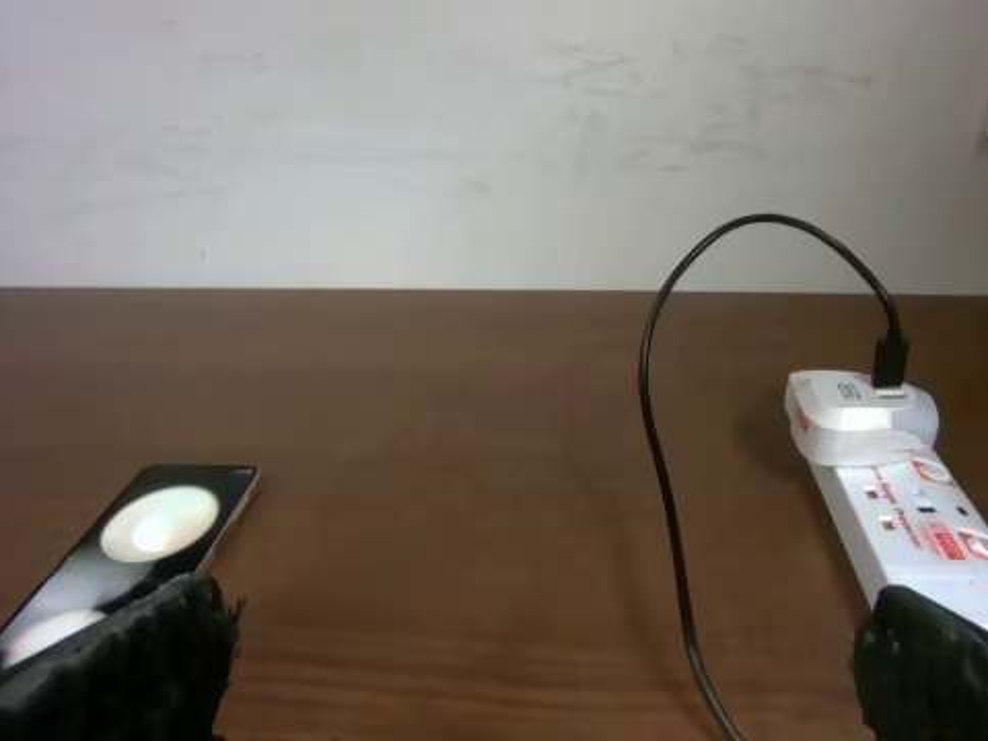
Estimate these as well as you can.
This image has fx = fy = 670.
side shift to align with the socket near [921, 513]: 7.0 inches right
